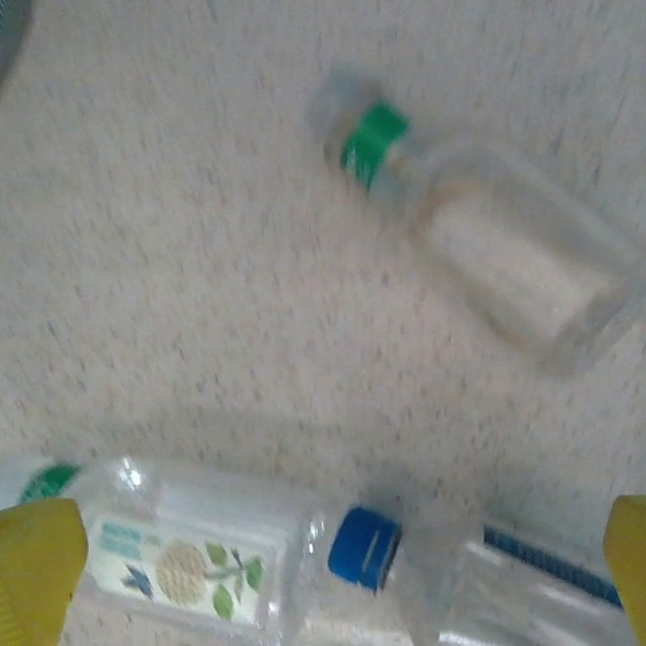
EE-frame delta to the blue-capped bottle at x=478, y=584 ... right by 63 mm, down by 138 mm, forward by 94 mm
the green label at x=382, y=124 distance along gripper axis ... 163 mm
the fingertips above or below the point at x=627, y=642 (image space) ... above
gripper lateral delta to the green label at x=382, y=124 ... right by 17 mm
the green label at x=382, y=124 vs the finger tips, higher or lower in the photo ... higher
